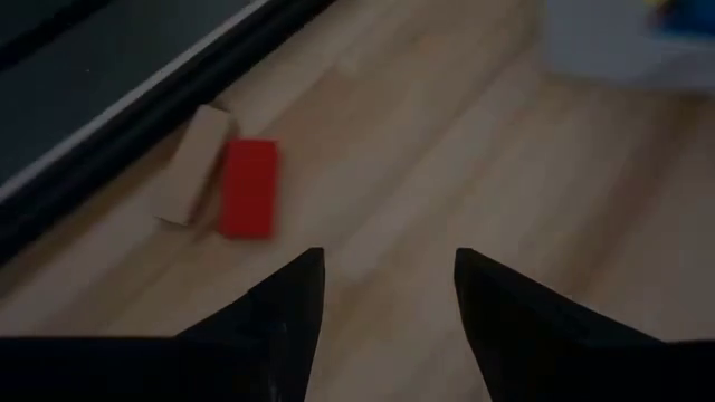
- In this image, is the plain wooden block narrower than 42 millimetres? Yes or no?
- yes
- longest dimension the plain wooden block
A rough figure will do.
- My estimate is 77 millimetres.
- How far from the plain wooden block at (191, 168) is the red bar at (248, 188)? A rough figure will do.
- Around 38 millimetres, point to point.
